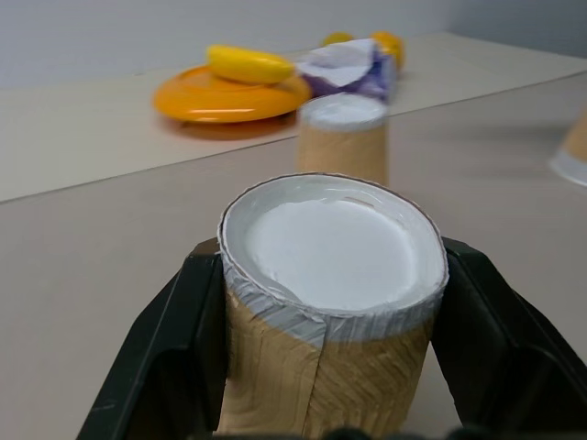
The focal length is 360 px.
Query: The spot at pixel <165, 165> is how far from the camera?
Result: Around 33.9 centimeters
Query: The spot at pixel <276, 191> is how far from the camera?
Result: Around 9.8 centimeters
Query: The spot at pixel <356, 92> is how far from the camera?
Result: Around 46.2 centimeters
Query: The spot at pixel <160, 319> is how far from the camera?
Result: Around 6.4 centimeters
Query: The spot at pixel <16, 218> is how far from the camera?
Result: Around 27.3 centimeters
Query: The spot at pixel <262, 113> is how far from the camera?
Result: Around 37.2 centimeters
